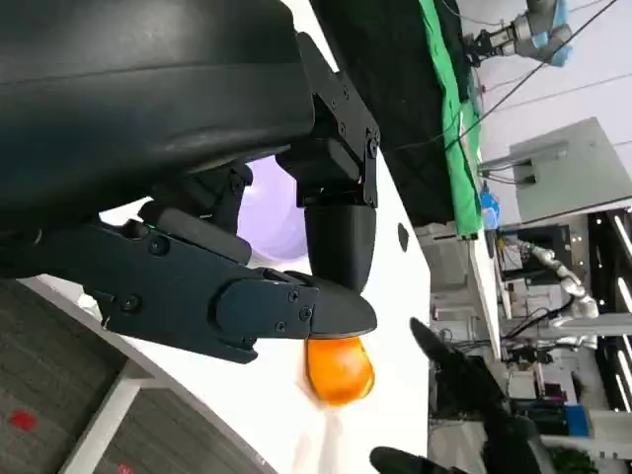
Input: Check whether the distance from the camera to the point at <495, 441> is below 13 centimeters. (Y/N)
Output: N
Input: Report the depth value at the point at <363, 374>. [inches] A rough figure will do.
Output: 14 inches
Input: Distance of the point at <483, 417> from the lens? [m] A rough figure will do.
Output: 0.29 meters
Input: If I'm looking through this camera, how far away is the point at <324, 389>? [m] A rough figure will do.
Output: 0.36 meters
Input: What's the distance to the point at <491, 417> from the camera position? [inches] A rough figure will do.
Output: 11 inches
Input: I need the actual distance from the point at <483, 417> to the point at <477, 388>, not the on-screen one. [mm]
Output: 20 millimeters
